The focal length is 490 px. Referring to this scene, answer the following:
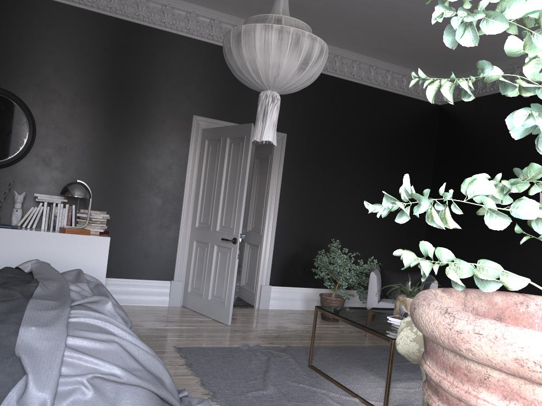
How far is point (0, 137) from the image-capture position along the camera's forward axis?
550cm

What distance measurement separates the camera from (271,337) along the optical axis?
536 cm

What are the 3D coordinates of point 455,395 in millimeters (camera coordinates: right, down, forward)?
(167, 174, 436)

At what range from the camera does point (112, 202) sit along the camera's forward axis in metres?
6.05

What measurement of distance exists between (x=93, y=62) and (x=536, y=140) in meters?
6.22

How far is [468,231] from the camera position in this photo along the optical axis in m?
7.39

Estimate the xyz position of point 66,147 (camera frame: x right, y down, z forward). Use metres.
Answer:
(-2.43, -0.66, 5.82)

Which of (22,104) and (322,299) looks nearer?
(22,104)

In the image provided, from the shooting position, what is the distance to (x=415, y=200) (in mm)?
8088

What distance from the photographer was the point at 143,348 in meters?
2.65

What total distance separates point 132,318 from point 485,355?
216 inches

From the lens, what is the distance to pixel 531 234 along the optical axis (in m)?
6.43

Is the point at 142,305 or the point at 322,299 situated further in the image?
the point at 322,299

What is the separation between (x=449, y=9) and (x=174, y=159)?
608 centimetres

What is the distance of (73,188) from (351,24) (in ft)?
13.1

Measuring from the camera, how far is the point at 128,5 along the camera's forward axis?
19.8 ft

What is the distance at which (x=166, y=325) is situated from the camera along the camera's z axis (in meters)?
5.32

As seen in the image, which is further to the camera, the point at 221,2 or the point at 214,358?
the point at 221,2

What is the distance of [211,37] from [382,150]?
3161mm

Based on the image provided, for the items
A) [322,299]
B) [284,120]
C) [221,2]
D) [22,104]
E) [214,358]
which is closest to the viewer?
[214,358]

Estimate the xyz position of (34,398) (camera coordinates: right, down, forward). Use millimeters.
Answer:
(-985, 814, 2014)

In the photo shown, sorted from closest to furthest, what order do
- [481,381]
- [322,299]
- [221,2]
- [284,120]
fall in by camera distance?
[481,381] → [221,2] → [322,299] → [284,120]

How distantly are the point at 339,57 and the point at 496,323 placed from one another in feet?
24.0
